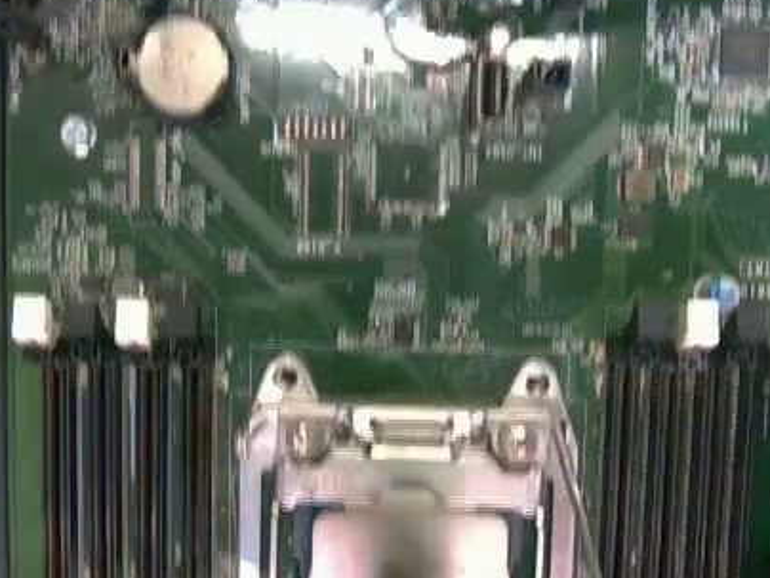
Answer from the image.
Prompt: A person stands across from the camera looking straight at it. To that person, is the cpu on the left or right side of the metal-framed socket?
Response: left

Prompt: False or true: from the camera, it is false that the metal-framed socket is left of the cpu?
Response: false

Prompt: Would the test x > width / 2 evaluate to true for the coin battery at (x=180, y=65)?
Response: no

